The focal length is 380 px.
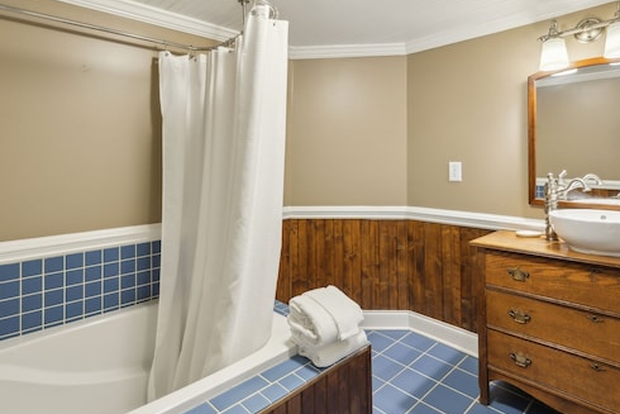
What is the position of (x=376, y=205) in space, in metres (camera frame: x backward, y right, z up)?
(-2.79, 0.50, 0.01)

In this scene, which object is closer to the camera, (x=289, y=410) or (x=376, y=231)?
(x=289, y=410)

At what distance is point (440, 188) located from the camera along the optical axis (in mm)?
2611

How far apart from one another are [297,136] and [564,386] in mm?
2196

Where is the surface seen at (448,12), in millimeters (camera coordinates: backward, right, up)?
(-2221, 813, 1135)

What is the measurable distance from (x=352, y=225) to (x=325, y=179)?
40 centimetres

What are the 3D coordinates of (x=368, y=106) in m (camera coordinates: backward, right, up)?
(-2.78, 0.44, 0.73)

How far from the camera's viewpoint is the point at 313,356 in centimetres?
144

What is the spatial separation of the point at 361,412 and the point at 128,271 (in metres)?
1.43

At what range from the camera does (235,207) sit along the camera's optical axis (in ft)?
4.96

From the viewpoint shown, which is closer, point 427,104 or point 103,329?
point 103,329

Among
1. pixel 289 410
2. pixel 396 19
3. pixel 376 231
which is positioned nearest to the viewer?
pixel 289 410

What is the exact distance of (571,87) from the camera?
6.62ft

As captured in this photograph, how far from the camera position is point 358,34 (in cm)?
256

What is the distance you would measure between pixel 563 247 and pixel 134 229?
87.1 inches

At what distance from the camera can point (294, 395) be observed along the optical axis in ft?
4.29

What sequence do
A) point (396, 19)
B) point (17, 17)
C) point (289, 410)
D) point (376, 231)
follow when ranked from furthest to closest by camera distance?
1. point (376, 231)
2. point (396, 19)
3. point (17, 17)
4. point (289, 410)

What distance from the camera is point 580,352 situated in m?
1.61

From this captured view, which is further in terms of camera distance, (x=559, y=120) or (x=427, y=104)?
(x=427, y=104)

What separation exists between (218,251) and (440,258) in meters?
1.60

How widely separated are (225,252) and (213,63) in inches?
35.1

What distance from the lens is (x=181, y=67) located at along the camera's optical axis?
206 centimetres

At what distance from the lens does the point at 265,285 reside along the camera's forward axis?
5.12ft
